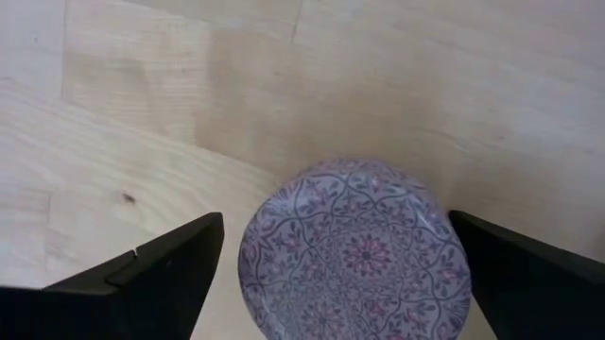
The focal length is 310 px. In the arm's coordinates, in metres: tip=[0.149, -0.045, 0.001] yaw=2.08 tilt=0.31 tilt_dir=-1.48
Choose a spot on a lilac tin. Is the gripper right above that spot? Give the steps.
Lilac tin: at (354, 249)
Where the gripper would land: (333, 223)
Offset right in the picture ≈ 0.011 m
Offset up in the picture ≈ 0.006 m (measured in the arm's xy plane; from this camera angle, the point appears below the landing spot)
Picture right, in the arm's axes = (cos(yaw), sin(yaw)) = (cos(2.08), sin(2.08)) = (-0.487, 0.873)
Picture up, in the arm's axes = (-sin(yaw), cos(yaw)) = (-0.873, -0.487)
Move = offset right × picture right + offset up × picture up = 0.011 × (-0.487, 0.873) + 0.006 × (-0.873, -0.487) = (-0.011, 0.007) m
New position = tip + move = (0.149, -0.045) + (-0.011, 0.007) = (0.138, -0.038) m
Distance to move = √((-0.011)² + 0.007²) = 0.013 m
Lined up (within 0.02 m)? 0.013 < 0.02, so yes
